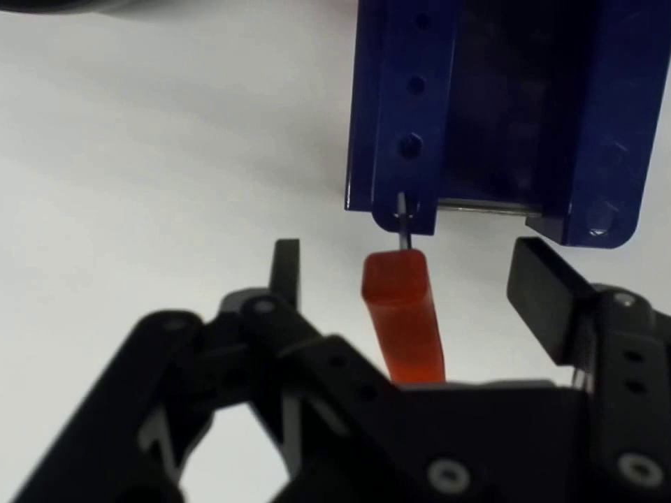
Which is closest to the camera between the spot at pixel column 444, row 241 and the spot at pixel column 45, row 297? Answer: spot at pixel column 444, row 241
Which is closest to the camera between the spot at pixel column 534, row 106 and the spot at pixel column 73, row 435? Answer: spot at pixel column 73, row 435
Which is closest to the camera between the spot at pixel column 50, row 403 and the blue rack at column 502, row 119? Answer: blue rack at column 502, row 119
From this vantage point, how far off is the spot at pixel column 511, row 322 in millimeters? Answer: 268
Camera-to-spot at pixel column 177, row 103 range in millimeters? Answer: 280
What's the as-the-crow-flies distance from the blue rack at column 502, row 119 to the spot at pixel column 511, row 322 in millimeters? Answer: 104
